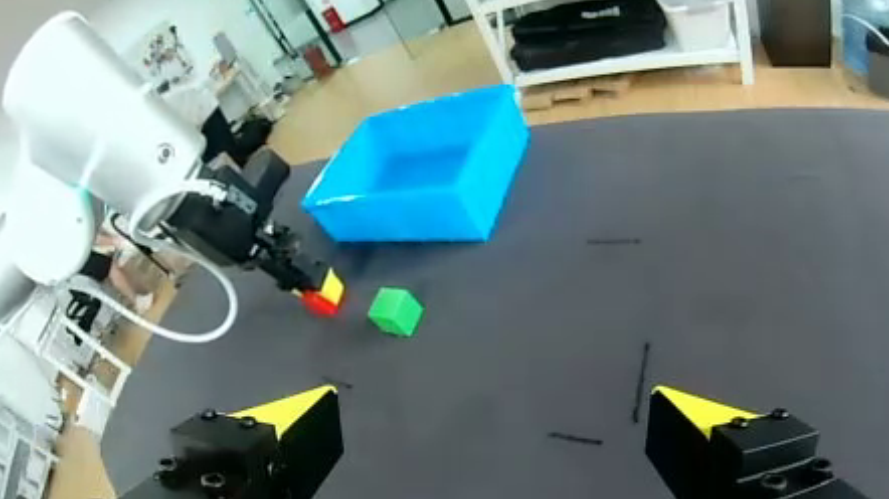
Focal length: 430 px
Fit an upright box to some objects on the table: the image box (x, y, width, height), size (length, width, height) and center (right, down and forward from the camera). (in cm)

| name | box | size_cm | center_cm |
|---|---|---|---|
| green cube | [368, 288, 56, 50] | [3.8, 3.4, 2.6] | [-4.1, 5.8, 37.2] |

